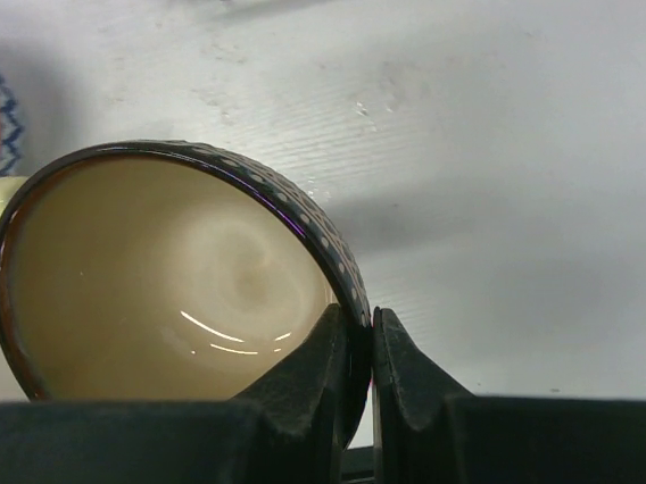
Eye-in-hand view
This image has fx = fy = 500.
What's the depth to the spot at [148, 222], in inches? No need to be exact.
7 in
Quick one: depth of the spot at [390, 224], in inches? No need to be exact.
12 in
I need to know: is the spot at [496, 85] nearer the camera than the spot at [27, 415] is? Yes or no?
no
